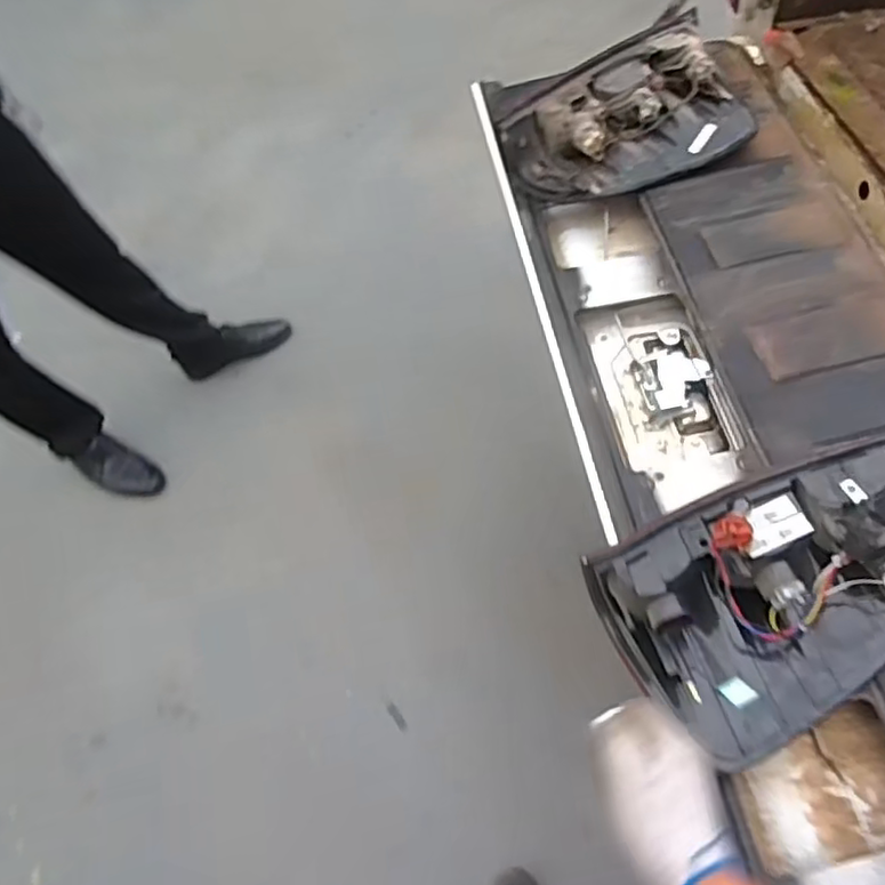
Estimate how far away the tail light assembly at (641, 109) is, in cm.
111.4
